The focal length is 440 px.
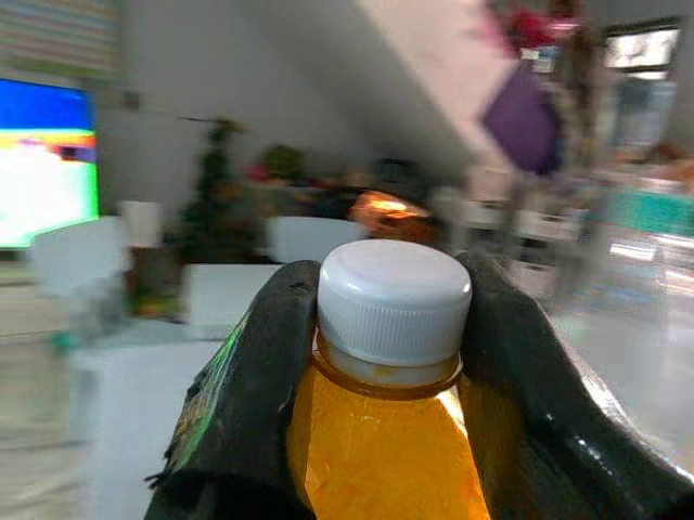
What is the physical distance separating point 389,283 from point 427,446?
0.033 metres

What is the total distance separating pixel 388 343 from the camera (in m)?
0.073

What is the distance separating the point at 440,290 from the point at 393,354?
13mm

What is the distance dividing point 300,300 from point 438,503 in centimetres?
4.8

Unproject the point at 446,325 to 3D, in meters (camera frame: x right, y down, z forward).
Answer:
(0.017, 0.012, 0.074)

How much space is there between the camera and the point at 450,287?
0.076 metres

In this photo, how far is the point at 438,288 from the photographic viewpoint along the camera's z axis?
75mm

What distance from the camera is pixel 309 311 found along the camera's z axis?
2.99 inches

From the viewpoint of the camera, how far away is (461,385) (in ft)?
0.265

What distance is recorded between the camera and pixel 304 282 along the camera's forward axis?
0.274ft

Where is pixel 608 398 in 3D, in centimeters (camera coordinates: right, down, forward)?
(3.7, 2.0, 6.1)

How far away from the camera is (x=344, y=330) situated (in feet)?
0.248

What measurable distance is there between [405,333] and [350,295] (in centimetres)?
1.1

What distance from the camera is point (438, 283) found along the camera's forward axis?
0.077m

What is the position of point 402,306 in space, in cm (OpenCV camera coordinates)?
(0.9, 0.9, 7.2)

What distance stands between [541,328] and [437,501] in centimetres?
4.1

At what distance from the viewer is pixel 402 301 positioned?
0.072m
